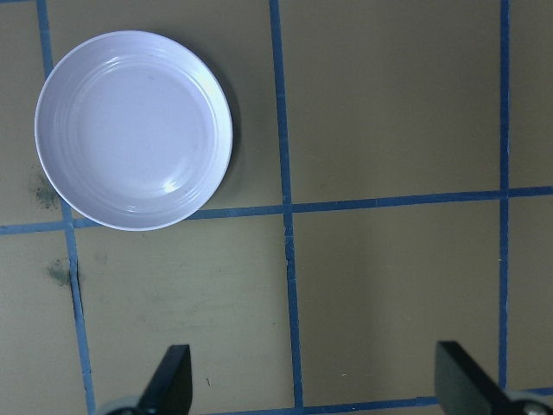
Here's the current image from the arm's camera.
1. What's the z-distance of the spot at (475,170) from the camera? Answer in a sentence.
The distance between the lens and the spot at (475,170) is 43.5 centimetres.
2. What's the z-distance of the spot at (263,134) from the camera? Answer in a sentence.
The distance between the lens and the spot at (263,134) is 42.7 centimetres.
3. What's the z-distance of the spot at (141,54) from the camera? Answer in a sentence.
The distance between the lens and the spot at (141,54) is 40.6 centimetres.
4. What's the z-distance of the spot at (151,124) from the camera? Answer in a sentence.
The distance between the lens and the spot at (151,124) is 42.1 centimetres.
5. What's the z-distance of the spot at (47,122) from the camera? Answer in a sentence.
The distance between the lens and the spot at (47,122) is 40.3 centimetres.
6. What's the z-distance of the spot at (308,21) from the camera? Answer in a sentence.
The distance between the lens and the spot at (308,21) is 41.4 centimetres.
